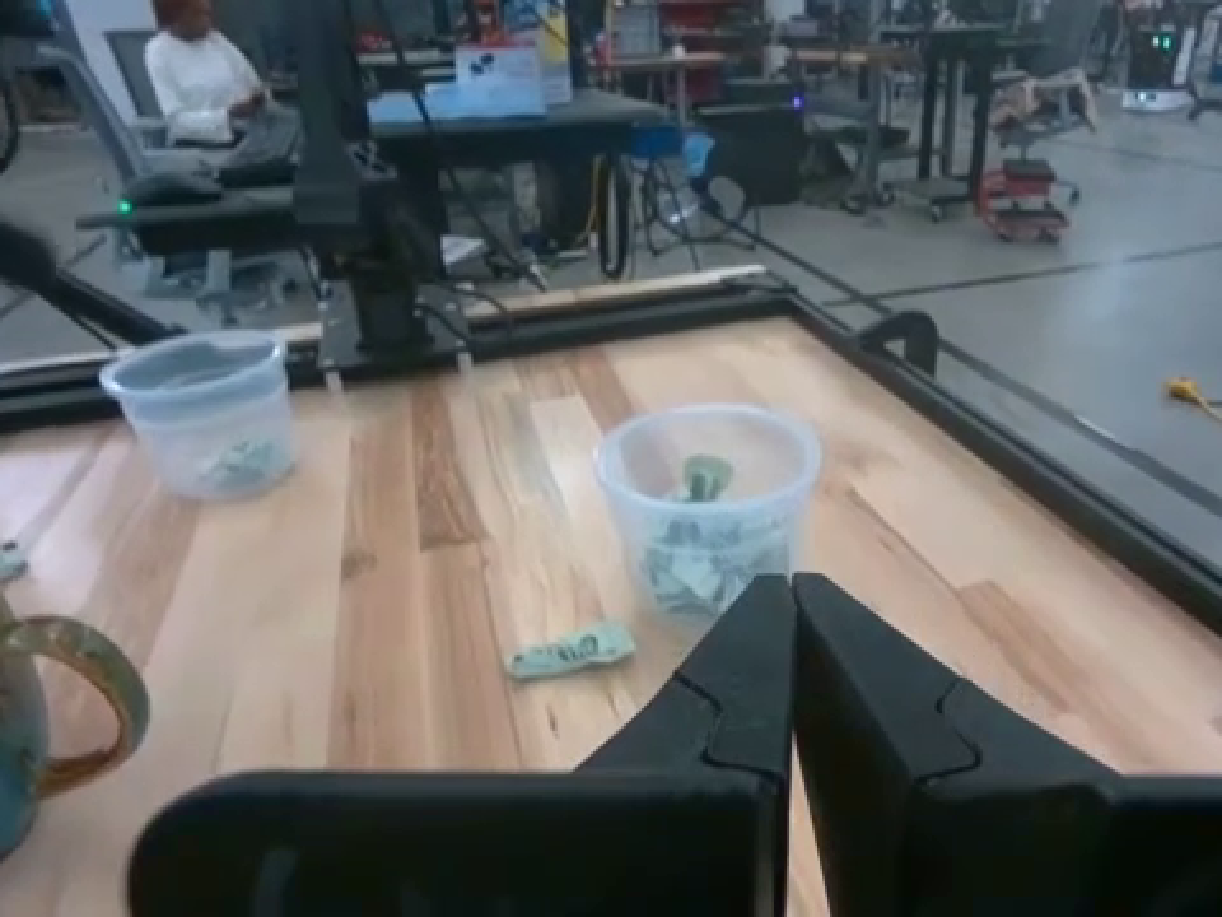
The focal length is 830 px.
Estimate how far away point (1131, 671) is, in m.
0.377
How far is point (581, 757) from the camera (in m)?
0.345
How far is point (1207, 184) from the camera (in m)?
4.694
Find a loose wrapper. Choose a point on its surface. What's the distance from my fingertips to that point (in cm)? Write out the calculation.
Where the fingertips would meet: at (791, 602), depth ≈ 10.9 cm
Loose wrapper: at (568, 653), depth ≈ 39.4 cm
Ahead = object depth - fingertip depth = 39.4 - 10.9 = 28.5 cm
Right of the fingertips ≈ -7.8 cm
Down from the fingertips ≈ 7.3 cm
Total distance = √(ahead² + right² + down²) = √(28.5² + (-7.8)² + 7.3²) = 30.4 cm
